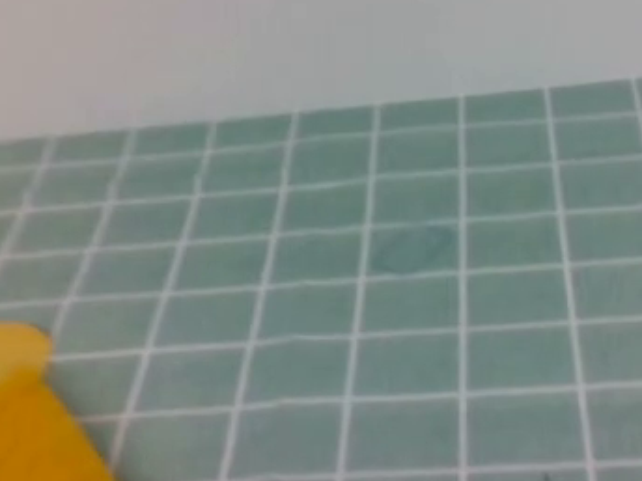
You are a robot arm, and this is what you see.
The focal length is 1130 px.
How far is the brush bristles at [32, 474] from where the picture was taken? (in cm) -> 44.2 cm
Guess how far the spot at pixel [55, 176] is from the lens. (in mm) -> 642 mm
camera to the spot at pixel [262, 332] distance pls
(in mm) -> 512 mm
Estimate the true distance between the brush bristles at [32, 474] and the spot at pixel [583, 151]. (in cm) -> 30.9 cm
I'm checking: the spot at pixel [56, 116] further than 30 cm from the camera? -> yes
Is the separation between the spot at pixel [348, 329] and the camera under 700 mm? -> yes
